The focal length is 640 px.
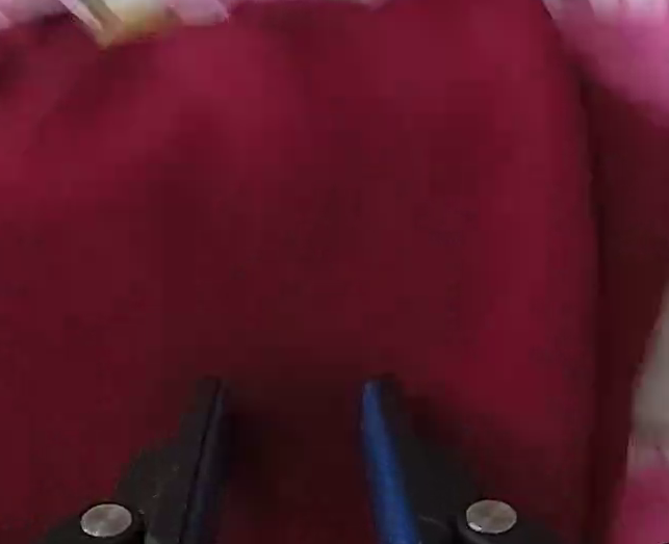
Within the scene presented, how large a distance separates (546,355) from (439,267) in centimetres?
2.9

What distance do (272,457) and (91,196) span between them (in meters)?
0.09

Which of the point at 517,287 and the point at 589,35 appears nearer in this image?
the point at 517,287

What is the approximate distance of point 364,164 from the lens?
148mm

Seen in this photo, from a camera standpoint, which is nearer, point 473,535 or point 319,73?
point 473,535

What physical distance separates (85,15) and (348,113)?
0.17m

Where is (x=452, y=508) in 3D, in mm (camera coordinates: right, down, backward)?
(17, 33, -84)

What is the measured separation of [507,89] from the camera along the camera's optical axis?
0.15 metres

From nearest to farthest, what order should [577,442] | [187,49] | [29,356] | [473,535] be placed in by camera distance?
[473,535] < [577,442] < [29,356] < [187,49]

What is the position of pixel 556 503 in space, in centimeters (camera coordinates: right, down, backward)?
(4.2, 4.3, -10.9)

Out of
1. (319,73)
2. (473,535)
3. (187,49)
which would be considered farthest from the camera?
(187,49)

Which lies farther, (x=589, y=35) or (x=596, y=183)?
(x=589, y=35)

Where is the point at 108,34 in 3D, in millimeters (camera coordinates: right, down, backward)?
(-86, -91, -225)

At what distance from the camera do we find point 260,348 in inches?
5.27

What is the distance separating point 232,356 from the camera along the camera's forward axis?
13.4 cm

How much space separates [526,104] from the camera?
14.4 cm

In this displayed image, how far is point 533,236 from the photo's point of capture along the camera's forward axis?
0.13 meters

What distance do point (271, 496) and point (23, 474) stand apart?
0.06m

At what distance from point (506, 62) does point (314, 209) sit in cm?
6.2

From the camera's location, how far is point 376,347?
0.13 meters

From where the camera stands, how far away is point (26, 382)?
13.8 centimetres

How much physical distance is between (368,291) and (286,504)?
0.05 metres

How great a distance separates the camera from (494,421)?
0.381ft
